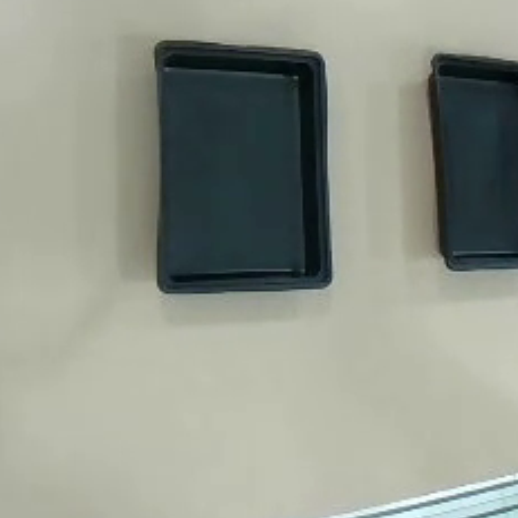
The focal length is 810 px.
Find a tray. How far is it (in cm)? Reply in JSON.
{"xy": [241, 108], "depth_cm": 63.2}
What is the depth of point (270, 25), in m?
0.64
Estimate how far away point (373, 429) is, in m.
0.68
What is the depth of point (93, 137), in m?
0.59
